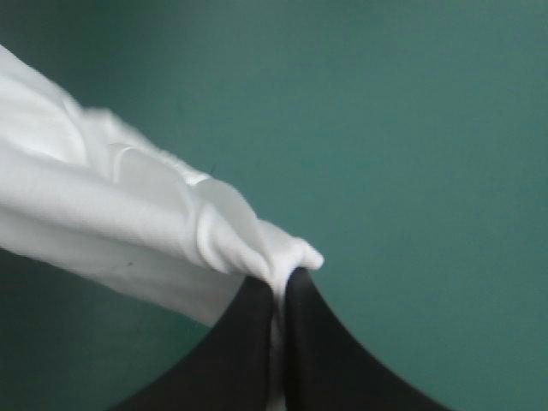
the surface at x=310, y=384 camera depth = 6.6 centimeters
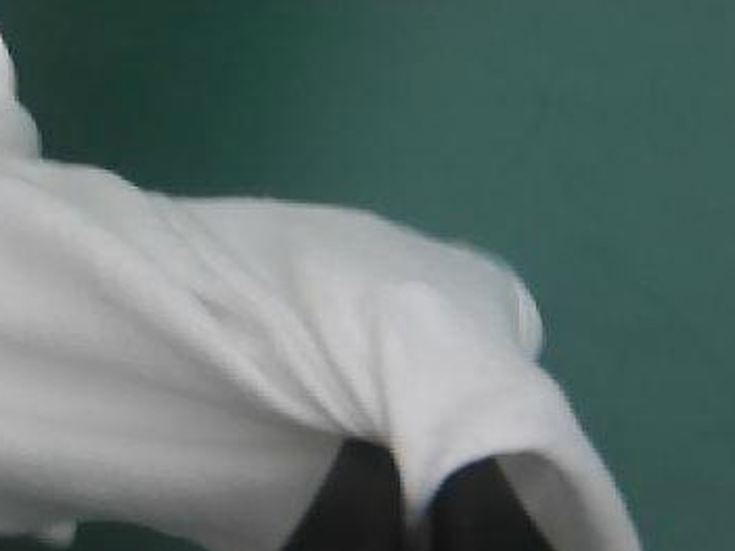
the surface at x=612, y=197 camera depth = 32.5 centimeters
